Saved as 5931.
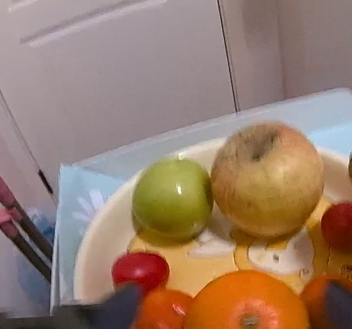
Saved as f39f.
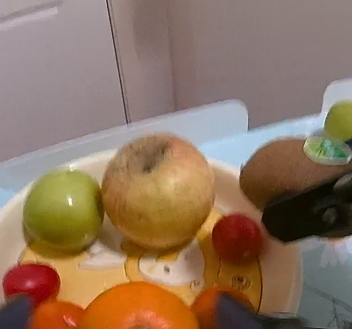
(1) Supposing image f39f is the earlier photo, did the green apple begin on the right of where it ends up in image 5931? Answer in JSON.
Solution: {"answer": "no"}
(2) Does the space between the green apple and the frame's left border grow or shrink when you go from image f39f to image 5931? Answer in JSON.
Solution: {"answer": "grow"}
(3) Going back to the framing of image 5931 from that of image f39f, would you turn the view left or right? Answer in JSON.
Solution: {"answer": "left"}
